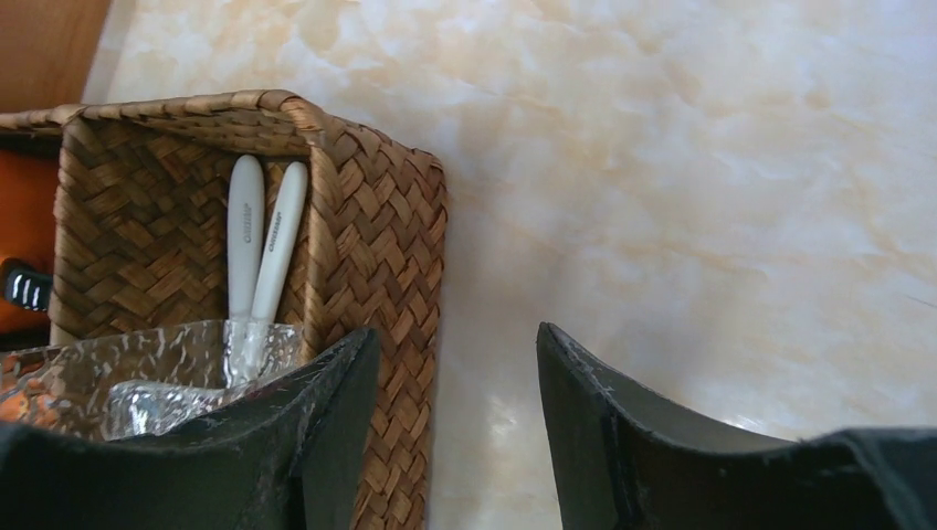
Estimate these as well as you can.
After the wrist spins the camera 180 degrees about its viewing axis, where does the wicker basket @ (150, 151) appear, right or left?
A: right
B: left
=> A
Suppose the image is cut in two down the middle and only the right piece is saved. Is the wicker basket @ (150, 151) in the saved piece?
A: no
B: yes
=> A
